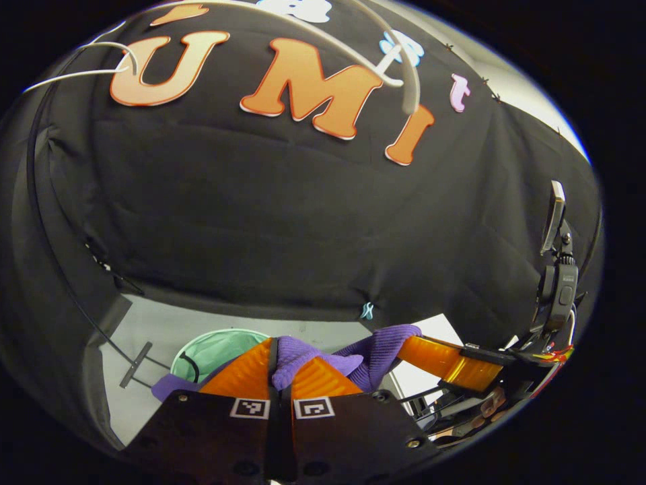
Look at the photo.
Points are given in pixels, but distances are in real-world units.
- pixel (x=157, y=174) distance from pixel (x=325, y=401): 0.69 metres
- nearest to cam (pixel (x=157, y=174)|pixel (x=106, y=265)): Pixel (x=157, y=174)
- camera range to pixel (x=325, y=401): 0.07 metres
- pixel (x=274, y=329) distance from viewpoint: 1.05 metres
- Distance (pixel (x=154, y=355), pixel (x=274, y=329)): 0.65 metres
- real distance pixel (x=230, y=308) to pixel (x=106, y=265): 0.67 metres
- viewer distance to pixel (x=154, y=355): 0.59 metres
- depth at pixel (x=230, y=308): 0.96 metres
